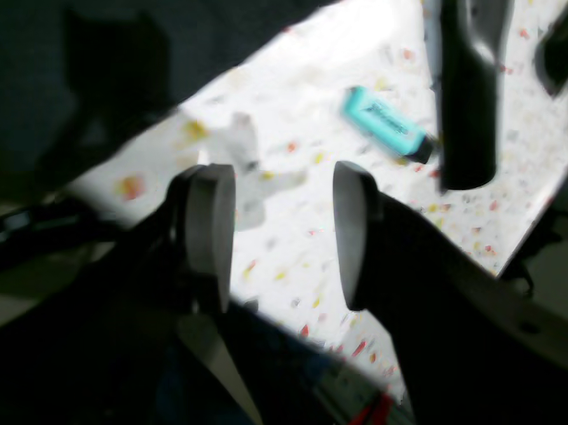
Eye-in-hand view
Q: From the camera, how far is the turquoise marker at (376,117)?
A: 24.7 cm
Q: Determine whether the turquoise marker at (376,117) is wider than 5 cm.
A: no
